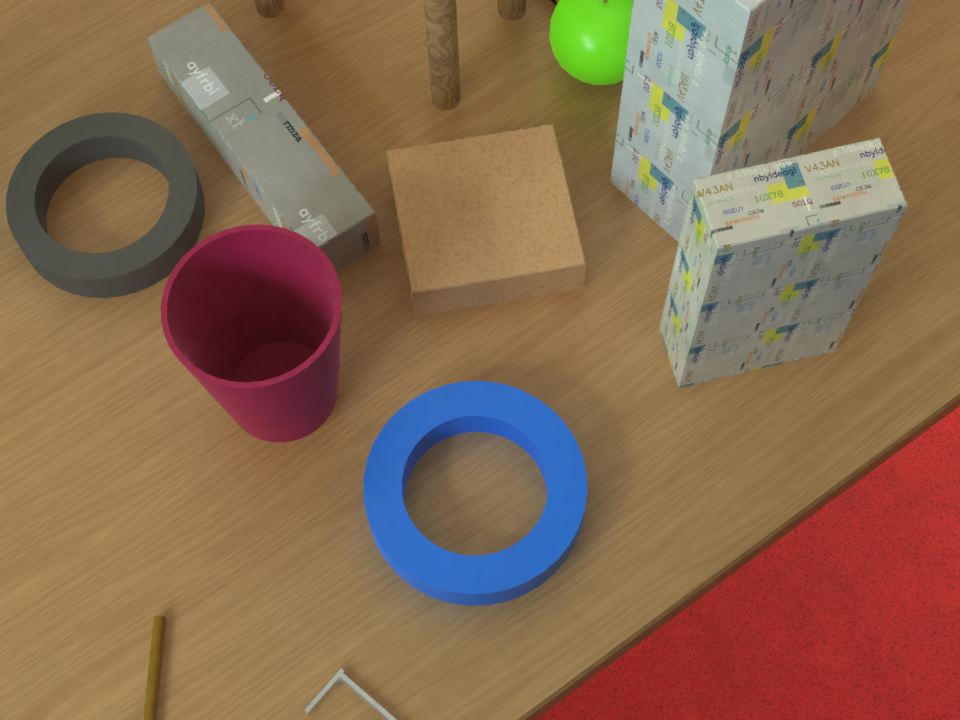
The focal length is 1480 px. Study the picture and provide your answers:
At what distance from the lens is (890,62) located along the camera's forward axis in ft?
2.925

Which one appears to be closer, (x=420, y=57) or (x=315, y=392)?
(x=315, y=392)

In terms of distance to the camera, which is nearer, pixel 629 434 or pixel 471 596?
pixel 471 596

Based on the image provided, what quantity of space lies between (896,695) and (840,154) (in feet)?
2.637

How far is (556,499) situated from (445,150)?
213 mm

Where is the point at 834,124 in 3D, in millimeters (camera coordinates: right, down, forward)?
(209, -139, 873)

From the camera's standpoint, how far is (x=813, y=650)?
136.0 centimetres

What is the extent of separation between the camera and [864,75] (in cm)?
84.5

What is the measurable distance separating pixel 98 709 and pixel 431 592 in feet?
0.581

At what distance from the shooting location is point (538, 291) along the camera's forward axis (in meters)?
0.827

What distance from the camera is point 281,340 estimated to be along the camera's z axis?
819mm

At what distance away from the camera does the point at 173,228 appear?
0.827 m

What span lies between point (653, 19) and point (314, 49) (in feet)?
0.894

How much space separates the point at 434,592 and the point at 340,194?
22.6cm

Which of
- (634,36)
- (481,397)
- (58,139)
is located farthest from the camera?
(58,139)

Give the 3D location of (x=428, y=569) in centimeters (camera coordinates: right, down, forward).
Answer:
(-2.6, 10.6, 74.6)

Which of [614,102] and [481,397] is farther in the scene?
[614,102]

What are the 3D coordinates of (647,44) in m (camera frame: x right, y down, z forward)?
(0.082, -0.154, 0.722)

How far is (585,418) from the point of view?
803 mm

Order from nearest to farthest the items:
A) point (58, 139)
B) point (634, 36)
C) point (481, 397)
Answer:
point (634, 36)
point (481, 397)
point (58, 139)

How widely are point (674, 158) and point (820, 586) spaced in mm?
715

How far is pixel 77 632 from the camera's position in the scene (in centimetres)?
76.1

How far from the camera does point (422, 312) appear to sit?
2.707 ft
